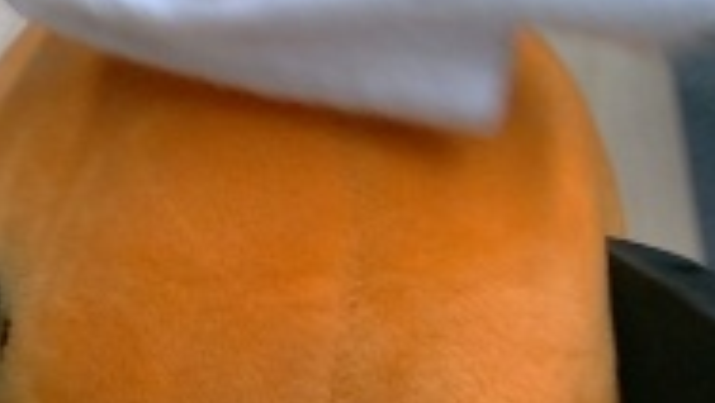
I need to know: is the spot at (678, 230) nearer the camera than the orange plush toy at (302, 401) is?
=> nope
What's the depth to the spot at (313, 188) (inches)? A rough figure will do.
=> 3 inches
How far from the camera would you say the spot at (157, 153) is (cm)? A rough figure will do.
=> 8 centimeters
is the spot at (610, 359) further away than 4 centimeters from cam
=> yep
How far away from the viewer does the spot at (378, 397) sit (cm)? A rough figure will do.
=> 7 centimeters
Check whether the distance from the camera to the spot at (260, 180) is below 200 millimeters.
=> yep
